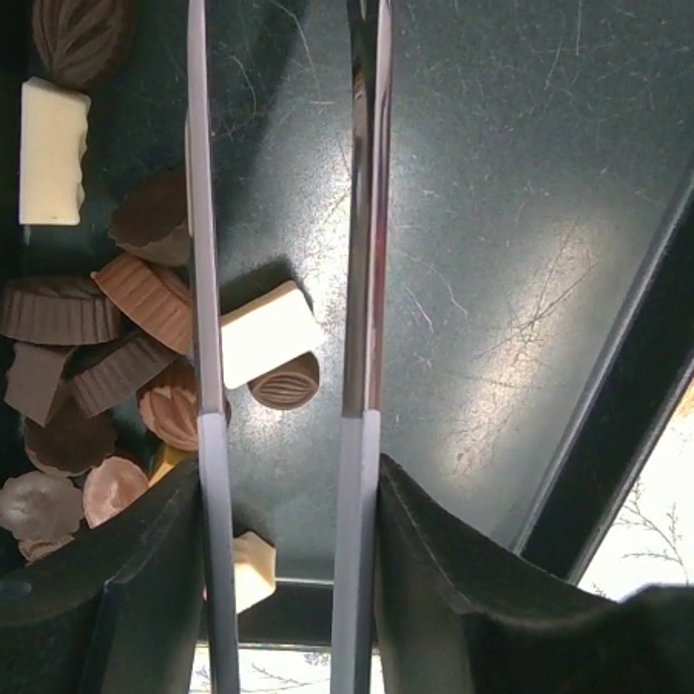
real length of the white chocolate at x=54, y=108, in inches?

1.4 inches

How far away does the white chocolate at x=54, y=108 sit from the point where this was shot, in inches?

6.6 inches

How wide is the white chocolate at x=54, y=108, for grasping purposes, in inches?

0.6 inches

